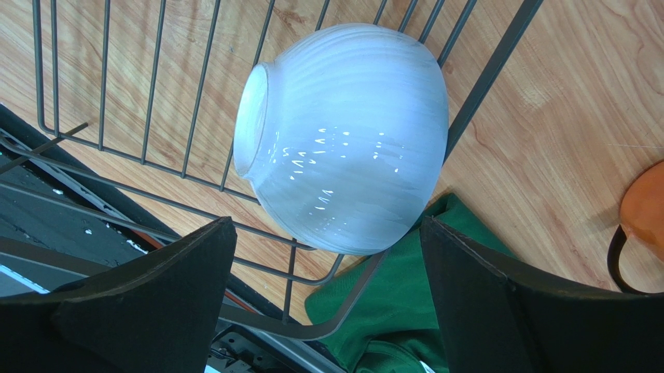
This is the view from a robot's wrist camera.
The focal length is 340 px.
The dish rack located at <236, 315> - right of the hand or not? Format: JSON
Answer:
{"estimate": false}
Am I, at my fingertips, closer than 100 mm to the orange mug located at <641, 205>? Format: JSON
Answer:
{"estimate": false}
Measure the sideways offset of the white bowl located at <342, 120> from the jaws. Report lengths in millimetres. Format: JSON Use signs: + is left.
Answer:
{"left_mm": -6}
How far does the camera sit from the dish rack located at <236, 315>? Report lengths in millimetres. Format: JSON
Answer:
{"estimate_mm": 188}
How far in the gripper's pointing direction does the white bowl located at <342, 120> lie beyond the fingertips? Report lengths in millimetres. Format: JSON
Answer:
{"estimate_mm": 16}
